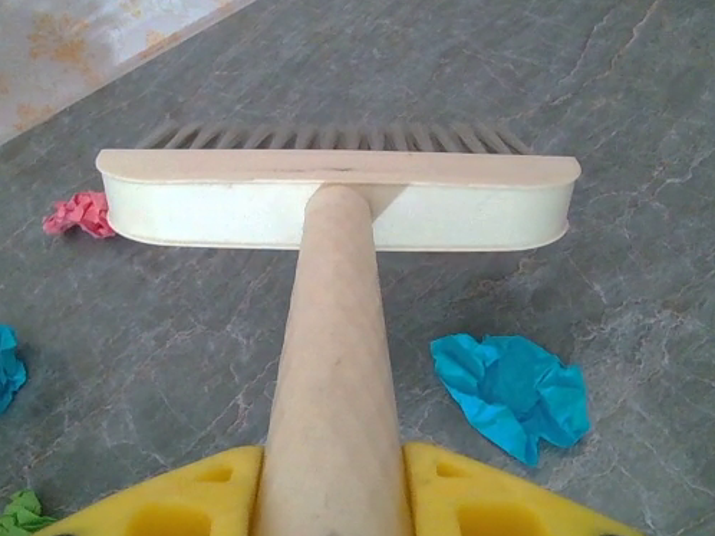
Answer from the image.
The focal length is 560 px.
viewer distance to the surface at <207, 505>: 73mm.
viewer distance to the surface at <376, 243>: 177mm.
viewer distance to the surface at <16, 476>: 319mm.
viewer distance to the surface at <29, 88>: 506mm.
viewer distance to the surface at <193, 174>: 166mm.
